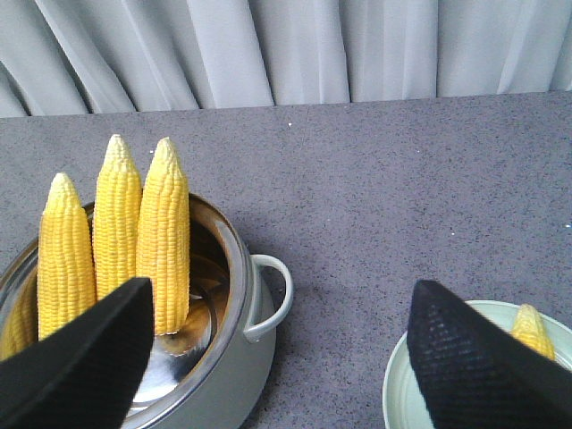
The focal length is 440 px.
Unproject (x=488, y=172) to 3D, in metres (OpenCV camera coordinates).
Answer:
(0.256, -0.038, 0.563)

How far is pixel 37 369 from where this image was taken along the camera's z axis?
2.87 inches

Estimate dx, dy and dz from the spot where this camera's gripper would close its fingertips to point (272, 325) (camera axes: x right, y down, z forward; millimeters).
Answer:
(-10, 67, 227)

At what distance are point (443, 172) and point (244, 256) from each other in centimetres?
32.1

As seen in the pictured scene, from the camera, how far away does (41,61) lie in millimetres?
725

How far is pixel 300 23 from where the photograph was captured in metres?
0.623

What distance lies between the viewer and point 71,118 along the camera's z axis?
80.0 cm

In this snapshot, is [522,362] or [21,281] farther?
[21,281]

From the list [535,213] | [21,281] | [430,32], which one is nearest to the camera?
[21,281]

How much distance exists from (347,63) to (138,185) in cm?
38.5

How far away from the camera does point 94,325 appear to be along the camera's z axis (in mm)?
89

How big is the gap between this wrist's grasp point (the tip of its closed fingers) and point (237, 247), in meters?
0.270

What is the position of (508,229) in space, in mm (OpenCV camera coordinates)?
(252, 31, 504)

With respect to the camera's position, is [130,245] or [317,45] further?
[317,45]

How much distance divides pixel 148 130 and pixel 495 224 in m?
0.539

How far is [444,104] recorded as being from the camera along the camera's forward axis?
0.658m

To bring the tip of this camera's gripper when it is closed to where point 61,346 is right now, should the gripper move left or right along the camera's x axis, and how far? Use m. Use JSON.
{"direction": "left", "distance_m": 0.040}

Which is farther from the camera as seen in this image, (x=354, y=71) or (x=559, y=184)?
(x=354, y=71)

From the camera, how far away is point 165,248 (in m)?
0.397

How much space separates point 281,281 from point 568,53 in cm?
48.7

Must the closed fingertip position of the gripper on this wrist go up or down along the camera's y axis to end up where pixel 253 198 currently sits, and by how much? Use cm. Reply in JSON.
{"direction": "up", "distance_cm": 3.4}

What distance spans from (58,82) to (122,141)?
0.441 metres

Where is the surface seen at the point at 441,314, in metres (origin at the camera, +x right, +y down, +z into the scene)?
(0.035, 0.025, 0.099)

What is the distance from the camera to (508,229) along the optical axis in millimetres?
504

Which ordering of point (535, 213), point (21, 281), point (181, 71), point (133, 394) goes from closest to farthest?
1. point (133, 394)
2. point (21, 281)
3. point (535, 213)
4. point (181, 71)

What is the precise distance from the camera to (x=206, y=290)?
47.1 cm

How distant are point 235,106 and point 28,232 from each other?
36.3 centimetres
